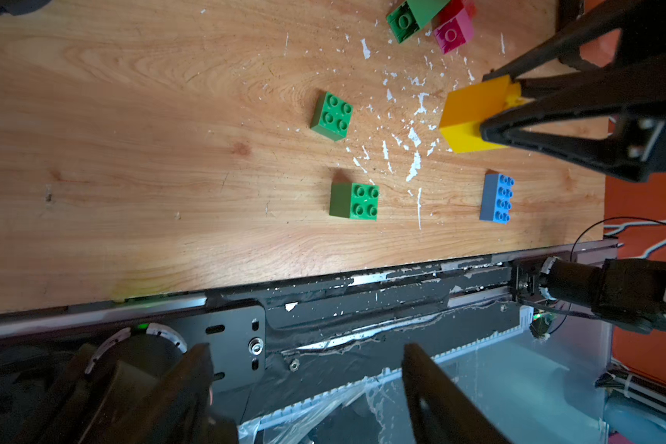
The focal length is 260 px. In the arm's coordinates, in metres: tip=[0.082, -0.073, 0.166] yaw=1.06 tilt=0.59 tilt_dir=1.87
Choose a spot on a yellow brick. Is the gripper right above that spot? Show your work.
Yellow brick: pixel (479, 101)
Going straight down, the gripper lands at: (234, 261)
Gap right in the image ≈ 0.156 m
Gap up in the image ≈ 0.117 m
Image right, in the arm's axes = (cos(yaw), sin(yaw)) = (cos(1.06), sin(1.06)) = (0.489, 0.872)
Image up, in the arm's axes = (-sin(yaw), cos(yaw)) = (-0.872, 0.489)
Move = gap right × image right + gap up × image up = 0.156 × (0.489, 0.872) + 0.117 × (-0.872, 0.489) = (-0.026, 0.193) m
Target = tip + move = (0.082, -0.073) + (-0.026, 0.193) = (0.056, 0.120) m
Length of the move = √((-0.026)² + 0.193²) = 0.195 m
Lined up (within 0.02 m)? 0.195 ≥ 0.02, so no
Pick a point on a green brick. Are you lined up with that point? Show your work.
Green brick: pixel (353, 201)
Going straight down, the gripper lands at: (234, 261)
Gap right in the image ≈ 0.102 m
Gap up in the image ≈ 0.050 m
Image right, in the arm's axes = (cos(yaw), sin(yaw)) = (cos(1.06), sin(1.06)) = (0.489, 0.872)
Image up, in the arm's axes = (-sin(yaw), cos(yaw)) = (-0.872, 0.489)
Move = gap right × image right + gap up × image up = 0.102 × (0.489, 0.872) + 0.050 × (-0.872, 0.489) = (0.006, 0.113) m
Target = tip + move = (0.082, -0.073) + (0.006, 0.113) = (0.088, 0.040) m
Length of the move = √(0.006² + 0.113²) = 0.113 m
Lined up (within 0.02 m)? 0.113 ≥ 0.02, so no
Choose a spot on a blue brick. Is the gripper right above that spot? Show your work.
Blue brick: pixel (498, 183)
Going straight down, the gripper lands at: (234, 261)
Gap right in the image ≈ 0.352 m
Gap up in the image ≈ 0.068 m
Image right, in the arm's axes = (cos(yaw), sin(yaw)) = (cos(1.06), sin(1.06)) = (0.489, 0.872)
Image up, in the arm's axes = (-sin(yaw), cos(yaw)) = (-0.872, 0.489)
Move = gap right × image right + gap up × image up = 0.352 × (0.489, 0.872) + 0.068 × (-0.872, 0.489) = (0.113, 0.340) m
Target = tip + move = (0.082, -0.073) + (0.113, 0.340) = (0.195, 0.267) m
Length of the move = √(0.113² + 0.340²) = 0.358 m
Lined up (within 0.02 m)? 0.358 ≥ 0.02, so no
